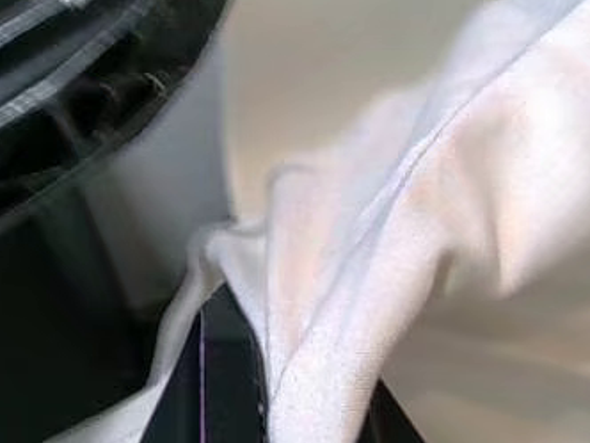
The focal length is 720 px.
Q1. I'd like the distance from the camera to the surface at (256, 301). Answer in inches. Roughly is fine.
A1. About 3 in from the camera.

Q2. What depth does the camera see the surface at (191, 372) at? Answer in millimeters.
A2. Estimated at 78 mm.

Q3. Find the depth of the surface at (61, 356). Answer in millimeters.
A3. 803 mm.

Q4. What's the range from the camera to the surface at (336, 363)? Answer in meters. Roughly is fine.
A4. Looks like 0.07 m.

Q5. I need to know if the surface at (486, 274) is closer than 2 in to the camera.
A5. no

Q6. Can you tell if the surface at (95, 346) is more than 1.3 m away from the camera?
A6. no

